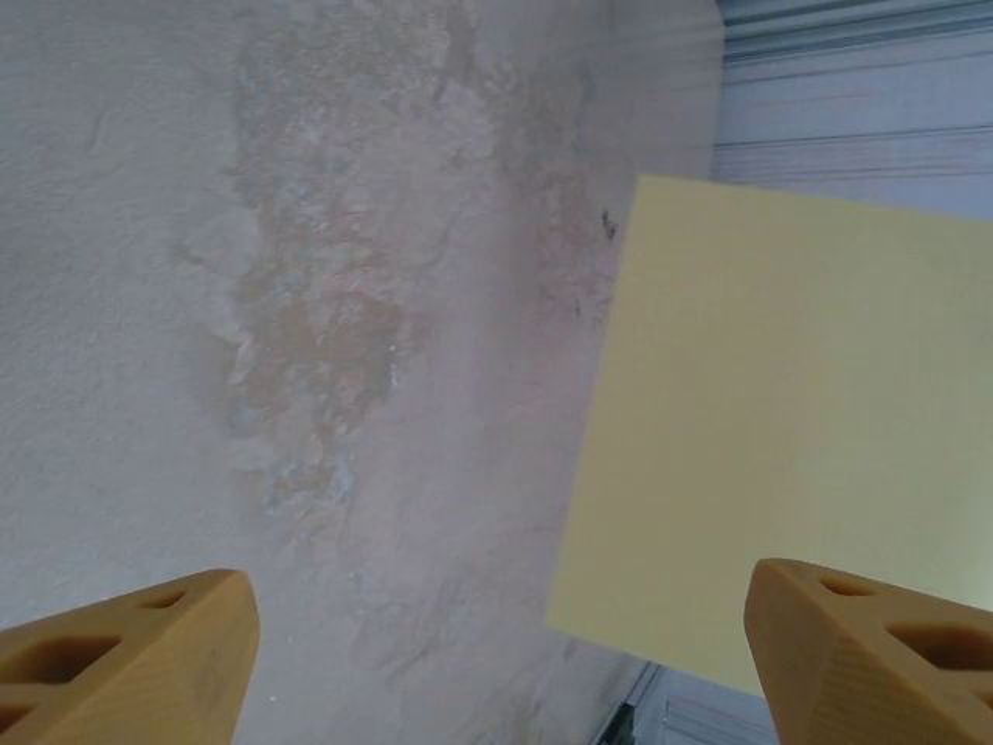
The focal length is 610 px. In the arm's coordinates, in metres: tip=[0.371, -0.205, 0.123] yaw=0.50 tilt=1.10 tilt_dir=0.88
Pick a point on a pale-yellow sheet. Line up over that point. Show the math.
Pale-yellow sheet: at (854, 418)
Where the gripper would land: (112, 481)
Gap right in the image ≈ 0.188 m
Gap up in the image ≈ 0.000 m
Image right, in the arm's axes = (cos(yaw), sin(yaw)) = (cos(0.50), sin(0.50)) = (0.878, 0.479)
Image up, in the arm's axes = (-sin(yaw), cos(yaw)) = (-0.479, 0.878)
Move = gap right × image right + gap up × image up = 0.188 × (0.878, 0.479) + 0.000 × (-0.479, 0.878) = (0.165, 0.090) m
Target = tip + move = (0.371, -0.205) + (0.165, 0.090) = (0.536, -0.115) m
Length of the move = √(0.165² + 0.090²) = 0.188 m
Lined up before the move (within 0.02 m)? 0.188 ≥ 0.02, so no
